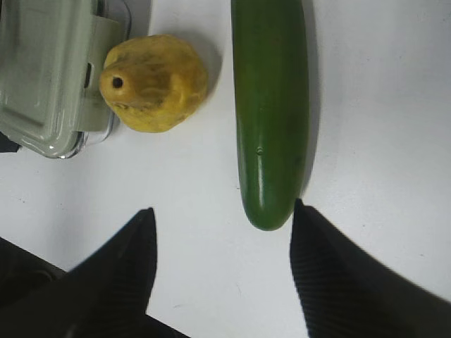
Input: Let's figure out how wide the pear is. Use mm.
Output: 71
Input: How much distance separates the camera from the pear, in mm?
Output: 210
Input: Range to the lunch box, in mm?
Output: 255
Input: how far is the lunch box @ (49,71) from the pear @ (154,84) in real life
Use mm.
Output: 99
